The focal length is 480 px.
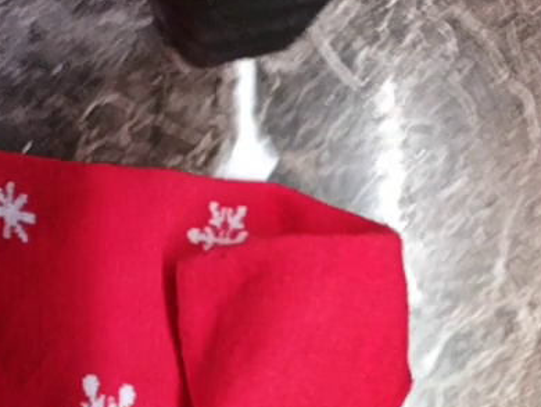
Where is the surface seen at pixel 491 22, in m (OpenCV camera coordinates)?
(0.059, -0.050, 0.114)

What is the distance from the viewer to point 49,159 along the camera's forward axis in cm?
9.6

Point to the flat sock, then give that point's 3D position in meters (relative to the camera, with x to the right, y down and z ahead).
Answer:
(60,349), at (-0.043, 0.029, 0.088)

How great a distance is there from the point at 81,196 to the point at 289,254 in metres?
0.04

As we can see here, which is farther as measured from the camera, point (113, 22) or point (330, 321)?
point (113, 22)

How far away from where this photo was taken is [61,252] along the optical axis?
3.60 inches

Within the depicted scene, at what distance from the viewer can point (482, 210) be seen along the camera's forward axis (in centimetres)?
10.7

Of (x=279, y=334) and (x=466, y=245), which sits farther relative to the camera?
(x=466, y=245)

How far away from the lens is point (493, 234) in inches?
4.18

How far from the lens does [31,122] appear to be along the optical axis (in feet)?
0.33

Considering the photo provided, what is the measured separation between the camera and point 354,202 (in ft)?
0.34

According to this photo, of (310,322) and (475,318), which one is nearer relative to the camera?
(310,322)

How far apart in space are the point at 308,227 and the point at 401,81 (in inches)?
1.70

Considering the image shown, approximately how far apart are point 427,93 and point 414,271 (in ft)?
0.14

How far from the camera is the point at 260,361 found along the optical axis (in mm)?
80

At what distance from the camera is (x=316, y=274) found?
8.7 centimetres

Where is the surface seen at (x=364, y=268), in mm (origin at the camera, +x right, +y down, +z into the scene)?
(18, 12, 90)
